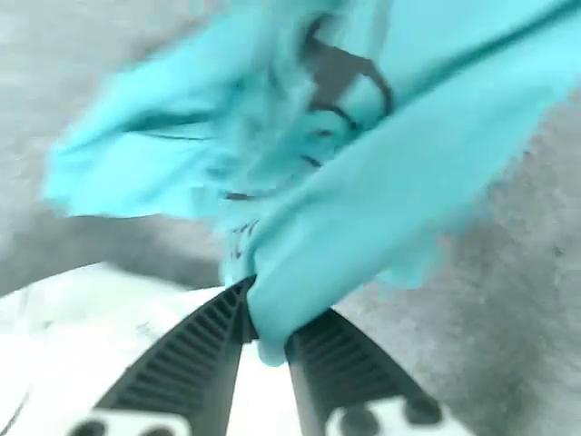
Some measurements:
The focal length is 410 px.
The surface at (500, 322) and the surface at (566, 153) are 9.5cm apart.
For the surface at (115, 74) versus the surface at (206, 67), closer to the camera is the surface at (206, 67).
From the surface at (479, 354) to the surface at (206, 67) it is 21.6cm.
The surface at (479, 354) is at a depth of 23.3cm.
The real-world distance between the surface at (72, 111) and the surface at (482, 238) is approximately 25.4cm.
